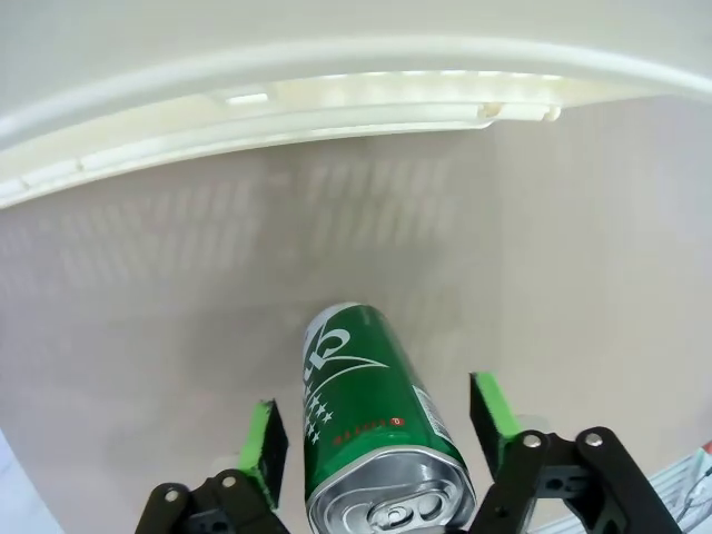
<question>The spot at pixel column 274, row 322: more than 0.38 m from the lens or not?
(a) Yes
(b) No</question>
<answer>(b) No</answer>
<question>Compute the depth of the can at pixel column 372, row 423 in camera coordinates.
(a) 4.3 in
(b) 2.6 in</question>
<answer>(a) 4.3 in</answer>
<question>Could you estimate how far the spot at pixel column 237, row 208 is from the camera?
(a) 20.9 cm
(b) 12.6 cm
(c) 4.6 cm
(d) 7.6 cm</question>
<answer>(a) 20.9 cm</answer>
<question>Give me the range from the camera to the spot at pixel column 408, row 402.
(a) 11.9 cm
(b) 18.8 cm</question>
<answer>(a) 11.9 cm</answer>
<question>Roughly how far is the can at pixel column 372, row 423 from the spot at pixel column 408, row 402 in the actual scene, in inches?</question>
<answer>0.6 in</answer>
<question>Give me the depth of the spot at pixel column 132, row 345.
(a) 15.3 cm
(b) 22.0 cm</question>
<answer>(b) 22.0 cm</answer>
